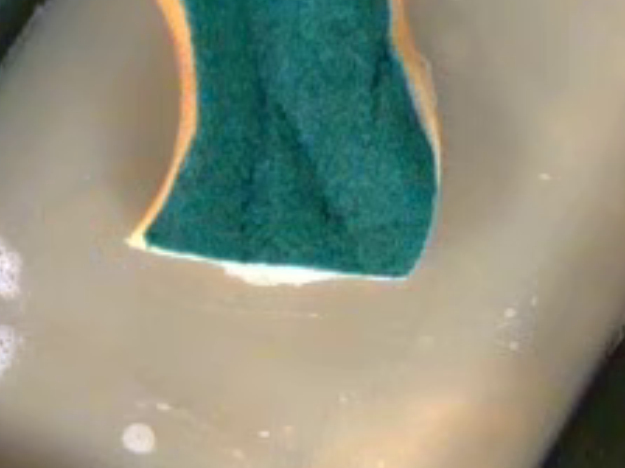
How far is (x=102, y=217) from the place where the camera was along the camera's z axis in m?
0.245

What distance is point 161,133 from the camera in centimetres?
24.4

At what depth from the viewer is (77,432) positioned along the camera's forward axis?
24.9 centimetres

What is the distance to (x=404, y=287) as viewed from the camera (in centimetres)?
24.9

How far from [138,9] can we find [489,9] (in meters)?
0.089

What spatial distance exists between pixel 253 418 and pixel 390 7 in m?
0.113

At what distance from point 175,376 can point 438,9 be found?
0.388 feet

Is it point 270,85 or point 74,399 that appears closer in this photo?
point 270,85

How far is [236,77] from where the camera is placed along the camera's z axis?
215 millimetres

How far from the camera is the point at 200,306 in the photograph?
24.8cm

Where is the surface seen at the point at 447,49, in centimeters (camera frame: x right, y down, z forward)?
(3.6, -5.0, 24.5)

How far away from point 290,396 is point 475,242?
0.064 metres

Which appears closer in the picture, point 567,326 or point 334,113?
point 334,113

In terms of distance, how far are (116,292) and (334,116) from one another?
7.4cm

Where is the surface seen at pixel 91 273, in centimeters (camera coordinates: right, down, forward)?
(-5.3, 1.0, 24.6)

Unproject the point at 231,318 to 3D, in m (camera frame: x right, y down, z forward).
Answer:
(-0.020, 0.022, 0.248)

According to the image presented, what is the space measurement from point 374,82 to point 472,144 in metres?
0.044

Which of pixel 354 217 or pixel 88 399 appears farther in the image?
pixel 88 399

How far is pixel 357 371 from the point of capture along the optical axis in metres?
0.250

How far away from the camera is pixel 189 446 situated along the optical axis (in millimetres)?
250

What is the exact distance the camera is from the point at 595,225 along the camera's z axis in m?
0.249
